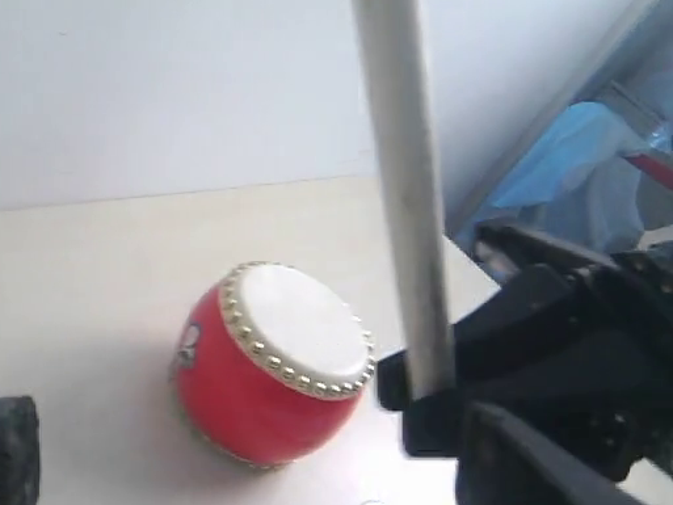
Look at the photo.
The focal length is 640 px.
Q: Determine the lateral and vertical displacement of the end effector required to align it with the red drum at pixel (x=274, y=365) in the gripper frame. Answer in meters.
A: Aligning the claw with the red drum at pixel (x=274, y=365) in the gripper's frame takes 0.014 meters to the right and 0.126 meters down.
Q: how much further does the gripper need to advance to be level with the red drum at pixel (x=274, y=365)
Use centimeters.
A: The along-axis distance from the fingertips to the red drum at pixel (x=274, y=365) works out to 26.1 centimeters.
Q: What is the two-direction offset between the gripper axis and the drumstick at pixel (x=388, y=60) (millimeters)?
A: In gripper coordinates, pointing the fingers straight at the drumstick at pixel (x=388, y=60) calls for a shift of 32 millimeters to the right and 65 millimeters up.
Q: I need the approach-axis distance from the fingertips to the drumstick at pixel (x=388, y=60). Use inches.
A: Depth-wise, along the approach, the drumstick at pixel (x=388, y=60) lies in front of the fingers by 2.6 inches.
